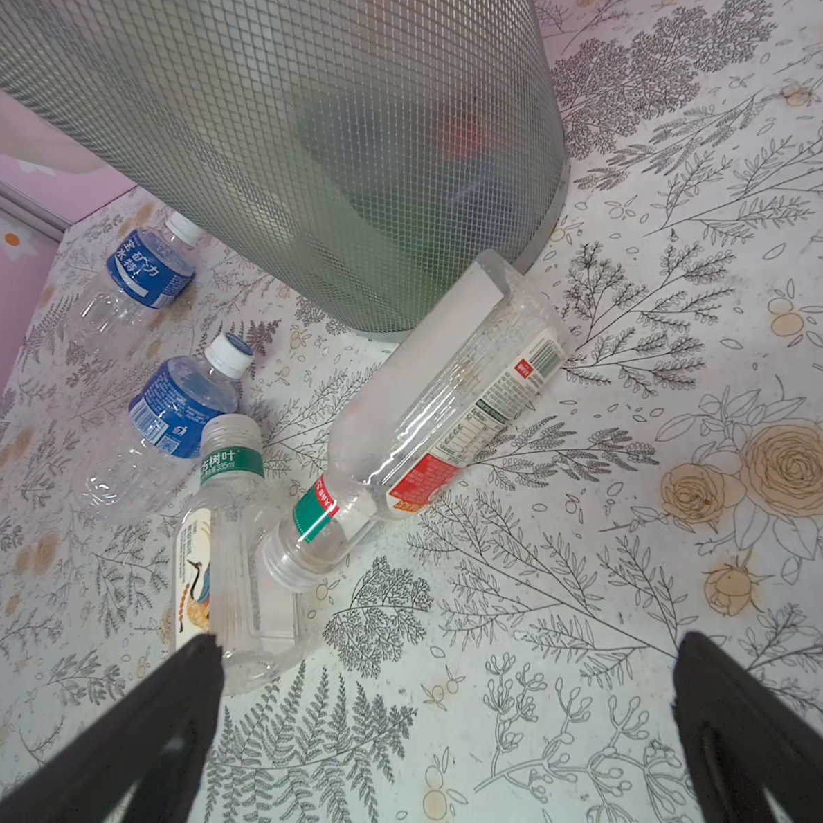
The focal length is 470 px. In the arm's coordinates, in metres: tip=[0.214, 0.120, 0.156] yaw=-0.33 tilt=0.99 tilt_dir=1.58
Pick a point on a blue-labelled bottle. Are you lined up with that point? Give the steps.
Blue-labelled bottle: at (176, 397)
Going straight down, the gripper lands at: (591, 645)
Offset right in the image ≈ -0.266 m
Offset up in the image ≈ 0.154 m
Image right, in the arm's axes = (cos(yaw), sin(yaw)) = (cos(-0.33), sin(-0.33)) = (0.946, -0.324)
Image up, in the arm's axes = (-sin(yaw), cos(yaw)) = (0.324, 0.946)
Move = offset right × image right + offset up × image up = -0.266 × (0.946, -0.324) + 0.154 × (0.324, 0.946) = (-0.202, 0.232) m
Target = tip + move = (0.214, 0.120) + (-0.202, 0.232) = (0.012, 0.352) m
Length of the move = √((-0.202)² + 0.232²) = 0.308 m
Lined up (within 0.02 m)? 0.308 ≥ 0.02, so no
